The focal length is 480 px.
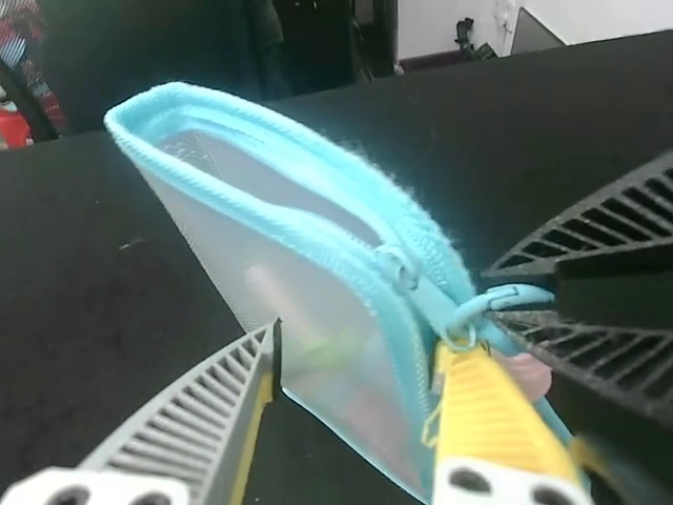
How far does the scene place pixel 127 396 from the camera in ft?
1.108

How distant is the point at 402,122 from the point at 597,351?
1.455 feet

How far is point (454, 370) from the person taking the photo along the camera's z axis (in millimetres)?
117

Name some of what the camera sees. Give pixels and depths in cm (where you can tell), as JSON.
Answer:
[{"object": "pouch", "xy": [306, 305]}, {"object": "slider", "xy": [399, 264], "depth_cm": 12.6}]

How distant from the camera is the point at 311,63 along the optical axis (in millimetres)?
851

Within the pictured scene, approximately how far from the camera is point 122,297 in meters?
0.402

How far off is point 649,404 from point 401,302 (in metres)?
0.058

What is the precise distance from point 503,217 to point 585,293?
0.993ft

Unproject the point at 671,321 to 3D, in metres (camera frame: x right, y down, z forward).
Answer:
(0.077, 0.017, 0.107)

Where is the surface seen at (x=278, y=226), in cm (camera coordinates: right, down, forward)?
(-1.3, -0.5, 13.1)

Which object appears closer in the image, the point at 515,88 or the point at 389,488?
the point at 389,488

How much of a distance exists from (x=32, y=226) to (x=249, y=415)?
1.546 feet

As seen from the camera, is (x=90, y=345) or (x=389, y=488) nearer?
(x=389, y=488)

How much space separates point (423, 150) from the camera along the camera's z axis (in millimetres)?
486

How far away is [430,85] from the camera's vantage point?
569mm

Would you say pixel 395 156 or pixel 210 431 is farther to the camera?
pixel 395 156

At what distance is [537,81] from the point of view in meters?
0.543

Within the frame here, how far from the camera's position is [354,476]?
281 mm
